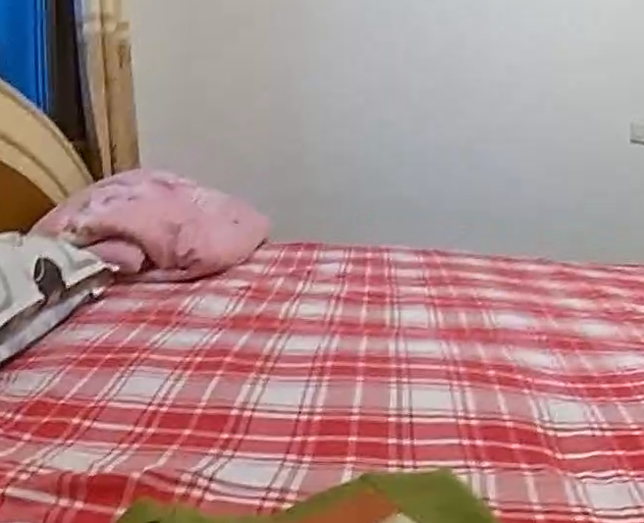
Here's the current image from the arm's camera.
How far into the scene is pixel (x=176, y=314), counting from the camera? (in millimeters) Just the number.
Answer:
899
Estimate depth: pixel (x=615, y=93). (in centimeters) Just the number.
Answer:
221.3
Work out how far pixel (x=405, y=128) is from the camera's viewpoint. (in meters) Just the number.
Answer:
2.164
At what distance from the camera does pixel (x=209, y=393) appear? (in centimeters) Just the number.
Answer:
62.3
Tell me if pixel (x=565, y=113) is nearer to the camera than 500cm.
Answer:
Yep
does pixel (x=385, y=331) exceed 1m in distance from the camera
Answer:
Nope
